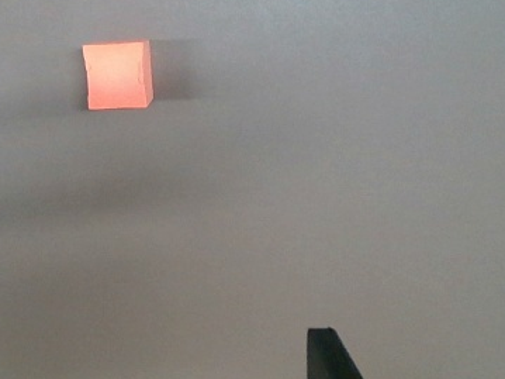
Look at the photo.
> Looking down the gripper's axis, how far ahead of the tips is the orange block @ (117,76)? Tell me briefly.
Something like 38.3 centimetres.
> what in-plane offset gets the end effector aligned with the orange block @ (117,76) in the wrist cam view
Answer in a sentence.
Slide 5.0 centimetres left and 7.7 centimetres up.
